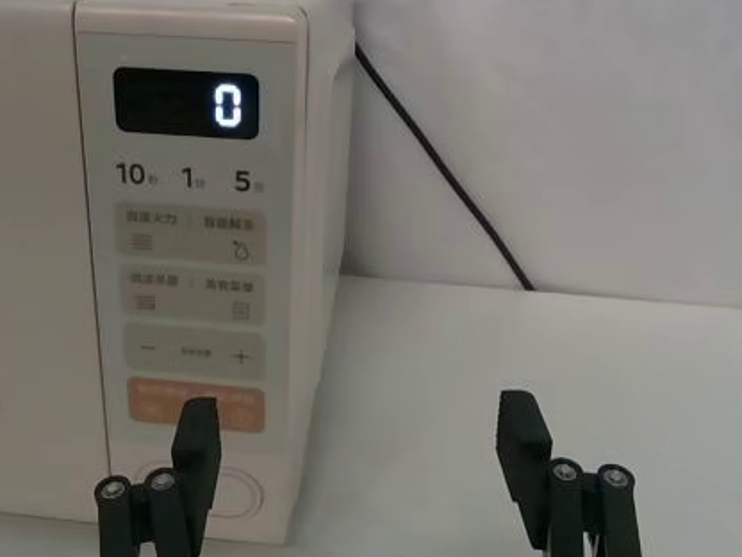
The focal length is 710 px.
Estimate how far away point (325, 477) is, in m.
0.392
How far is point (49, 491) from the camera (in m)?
0.333
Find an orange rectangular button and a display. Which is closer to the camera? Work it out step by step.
Orange rectangular button: pixel (154, 400), depth ≈ 30.3 cm
Display: pixel (177, 102), depth ≈ 25.5 cm
Compare the depths: 25.5 < 30.3
Answer: display
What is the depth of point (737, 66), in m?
0.518
